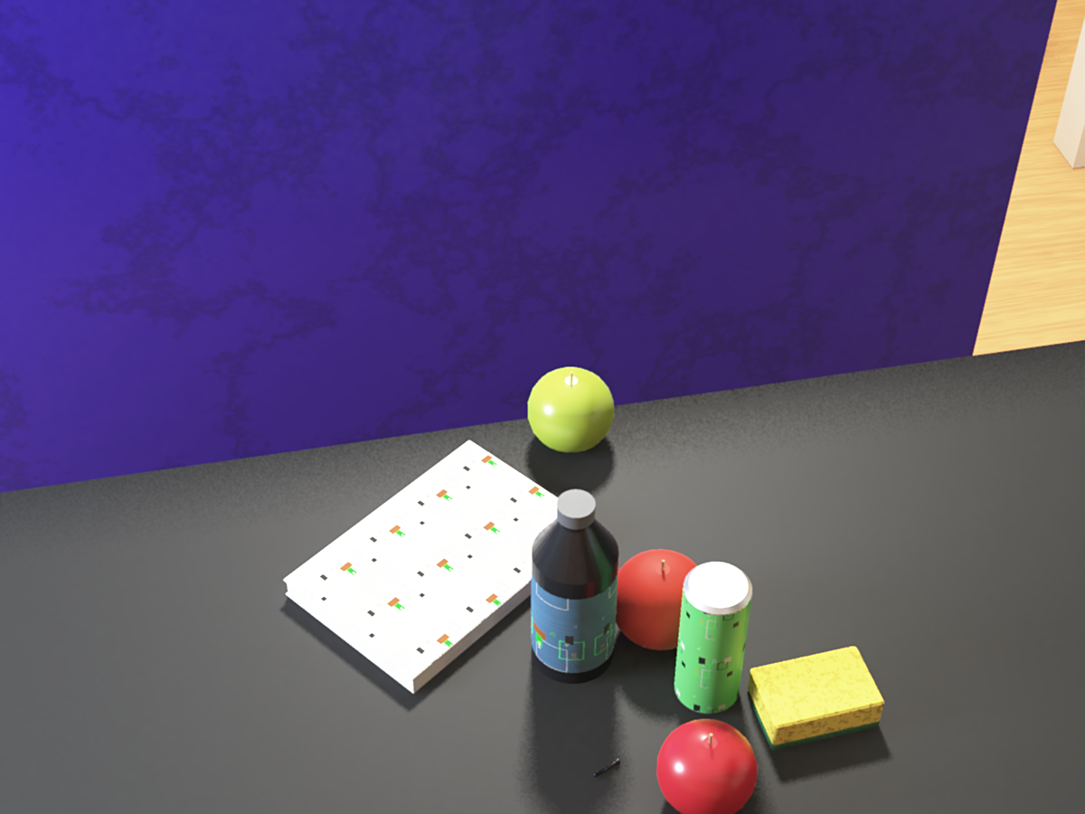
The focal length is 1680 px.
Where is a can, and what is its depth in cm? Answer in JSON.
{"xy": [712, 637], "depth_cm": 129.7}
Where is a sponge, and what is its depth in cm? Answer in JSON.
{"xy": [815, 697], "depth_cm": 134.1}
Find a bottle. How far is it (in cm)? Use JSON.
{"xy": [573, 592], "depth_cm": 131.1}
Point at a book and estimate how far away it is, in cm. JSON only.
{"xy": [429, 565], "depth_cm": 145.8}
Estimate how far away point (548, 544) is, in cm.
130.9
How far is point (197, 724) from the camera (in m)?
1.361
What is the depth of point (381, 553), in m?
1.469
